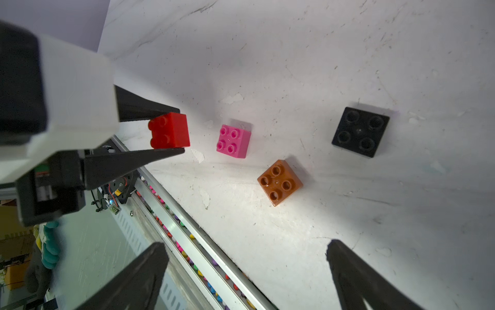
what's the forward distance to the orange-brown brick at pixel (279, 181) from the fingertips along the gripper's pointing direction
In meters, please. around 0.078 m
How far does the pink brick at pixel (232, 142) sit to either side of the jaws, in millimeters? left: 15 mm
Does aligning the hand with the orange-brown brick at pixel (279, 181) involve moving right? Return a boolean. true
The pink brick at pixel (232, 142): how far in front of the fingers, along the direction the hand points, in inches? around 4.8 in
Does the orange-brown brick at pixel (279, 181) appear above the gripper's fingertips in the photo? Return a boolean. true
